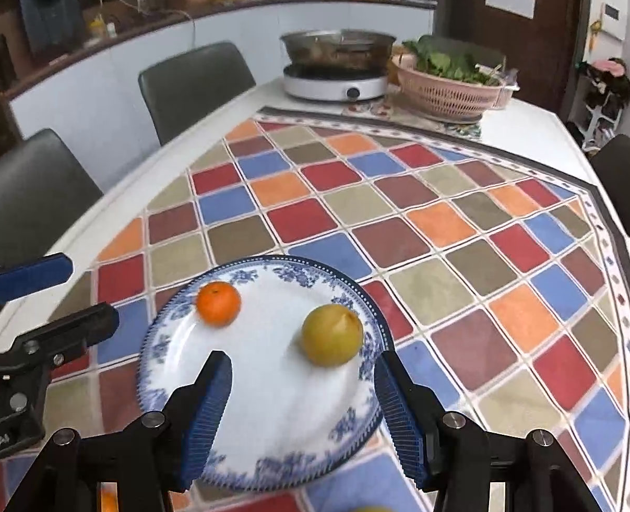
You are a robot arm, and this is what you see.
Query: What's the depth to the spot at pixel column 530, row 323? A rough figure will do. Reply in plain English.
Result: Roughly 27 centimetres from the viewpoint.
Query: Camera-wise, the spot at pixel column 344, row 381 or the spot at pixel column 423, row 204, which is closer? Reply in plain English.
Result: The spot at pixel column 344, row 381.
Query: Tell me which of the spot at pixel column 309, row 497 and the spot at pixel column 180, row 28 sits nearer to the lens. Reply in plain English.
Result: The spot at pixel column 309, row 497 is closer.
Query: Need to know how much deeper the spot at pixel column 378, row 211 is than the spot at pixel column 244, row 480. A rough figure will do. Reply in plain English.
Result: Looks like 21 centimetres.
Query: Say how far the spot at pixel column 530, row 323 is from the spot at pixel column 378, row 211. A rough figure will do. Reply in plain English.
Result: 22 centimetres or so.
Query: Determine the distance from the spot at pixel column 344, row 381 to the spot at pixel column 244, row 480. A rough figure will do. Reply in plain English.
Result: Straight line: 11 centimetres.
